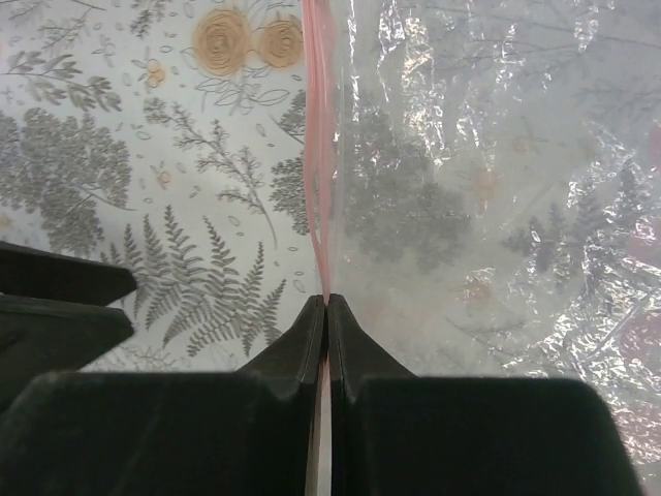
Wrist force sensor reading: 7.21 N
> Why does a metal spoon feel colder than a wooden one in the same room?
Metal conducts heat away from your hand faster than wood does, so it feels colder at the same temperature.
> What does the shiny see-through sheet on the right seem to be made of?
Clear, thin plastic
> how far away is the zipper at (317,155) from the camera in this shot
23.9 cm.
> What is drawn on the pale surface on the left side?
It has a botanical print with grey fern fronds, leafy sprigs and a few orange-tan round flowers.
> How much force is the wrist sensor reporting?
7.21 N
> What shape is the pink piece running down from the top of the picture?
A long, narrow strip
